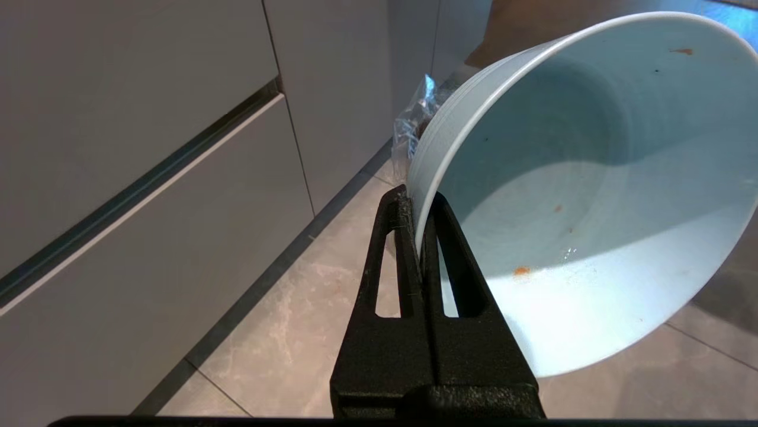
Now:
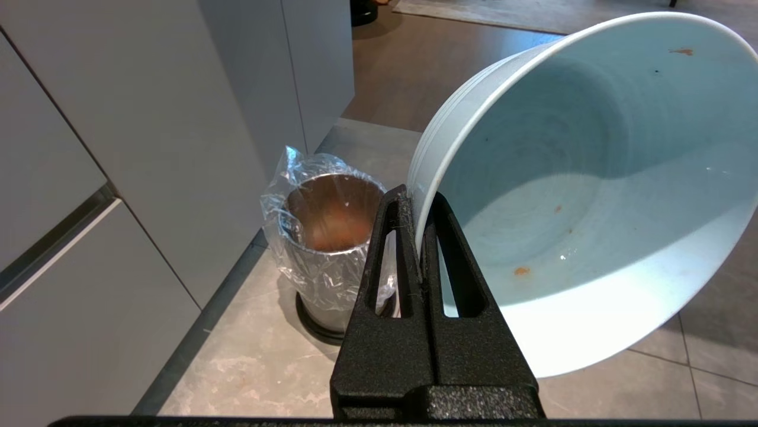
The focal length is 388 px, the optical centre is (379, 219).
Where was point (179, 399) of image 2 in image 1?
[282, 289]
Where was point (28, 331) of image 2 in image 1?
[203, 192]
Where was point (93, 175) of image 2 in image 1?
[268, 66]
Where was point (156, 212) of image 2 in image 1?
[304, 114]
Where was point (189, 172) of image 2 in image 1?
[336, 83]
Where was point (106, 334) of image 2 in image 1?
[248, 214]
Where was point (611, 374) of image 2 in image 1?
[707, 377]
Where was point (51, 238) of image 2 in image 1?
[230, 116]
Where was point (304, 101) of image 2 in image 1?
[440, 35]
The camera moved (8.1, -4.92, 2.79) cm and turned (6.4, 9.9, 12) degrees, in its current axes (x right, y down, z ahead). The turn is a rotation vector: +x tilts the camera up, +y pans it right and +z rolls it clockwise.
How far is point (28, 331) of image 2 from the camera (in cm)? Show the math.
Match in image 1: (203, 192)
Lens distortion: small
Corrected for the turn = (203, 192) rotated by (-6.4, -9.9, -12) degrees = (117, 283)
Parallax in x = 117 − 28 = 89 px
Pixels from centre = 117 − 379 = -262 px
Depth = (focal length × move right − pixels from centre × move ahead) ÷ parallax = (388 × 8.1 − (-262) × 2.79) ÷ 89 = (3142.8 − (-730.98)) ÷ 89 = 3873.78 ÷ 89 = 43.5 cm
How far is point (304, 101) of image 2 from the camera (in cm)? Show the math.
Match in image 1: (440, 35)
Lens distortion: small
Corrected for the turn = (440, 35) rotated by (-6.4, -9.9, -12) degrees = (339, 85)
Parallax in x = 339 − 304 = 35 px
Pixels from centre = 339 − 379 = -40 px
Depth = (focal length × move right − pixels from centre × move ahead) ÷ parallax = (388 × 8.1 − (-40) × 2.79) ÷ 35 = (3142.8 − (-111.6)) ÷ 35 = 3254.4 ÷ 35 = 93.0 cm
